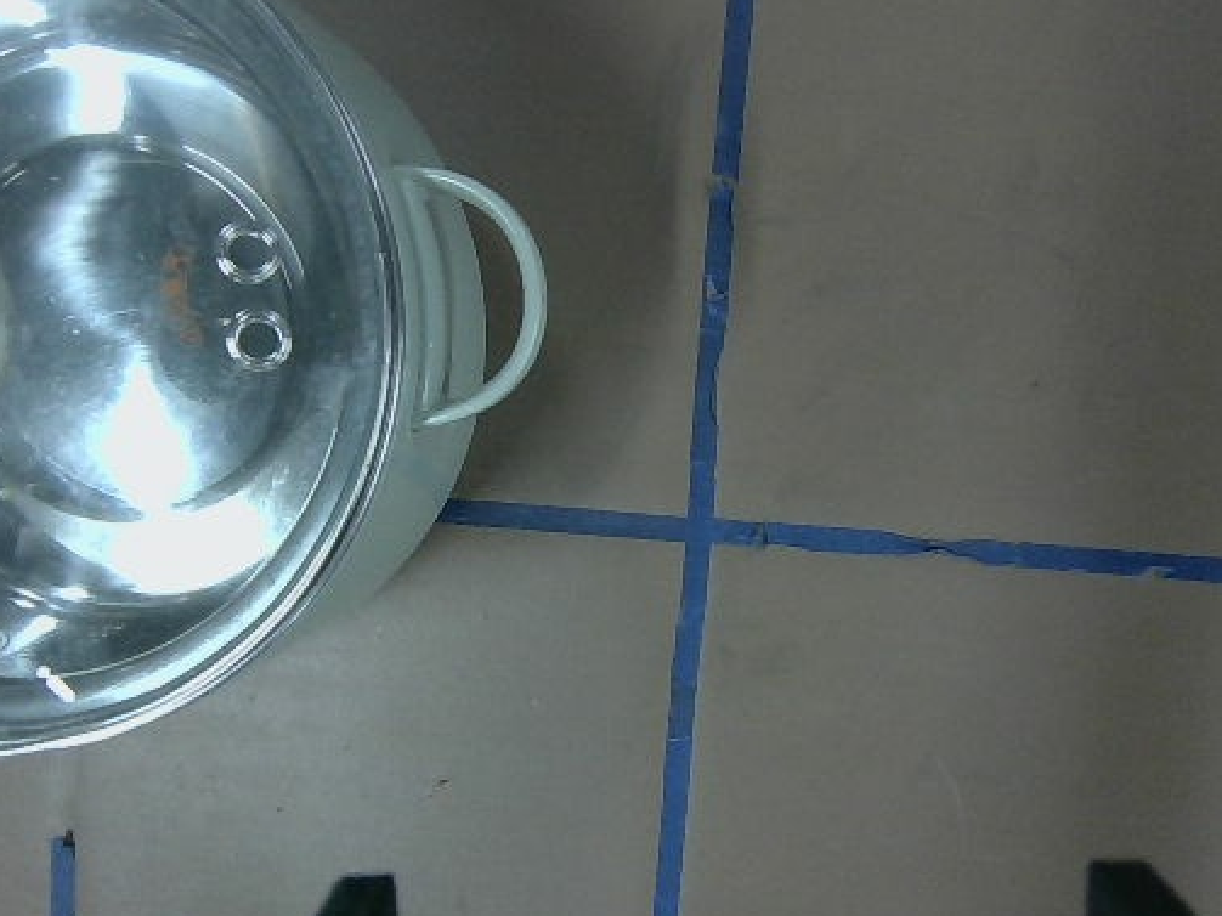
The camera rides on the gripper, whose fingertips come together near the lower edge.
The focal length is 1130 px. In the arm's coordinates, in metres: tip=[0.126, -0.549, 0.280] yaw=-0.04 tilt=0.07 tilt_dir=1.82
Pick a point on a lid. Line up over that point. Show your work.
Lid: at (137, 287)
Going straight down, the gripper lands at: (700, 601)
Offset right in the image ≈ -0.177 m
Offset up in the image ≈ 0.115 m
Image right, in the arm's axes = (cos(yaw), sin(yaw)) = (cos(-0.04), sin(-0.04)) = (0.999, -0.040)
Image up, in the arm's axes = (-sin(yaw), cos(yaw)) = (0.040, 0.999)
Move = offset right × image right + offset up × image up = -0.177 × (0.999, -0.040) + 0.115 × (0.040, 0.999) = (-0.172, 0.122) m
Target = tip + move = (0.126, -0.549) + (-0.172, 0.122) = (-0.046, -0.427) m
Distance to move = √((-0.172)² + 0.122²) = 0.211 m
Already lined up (within 0.02 m)? 0.211 ≥ 0.02, so no
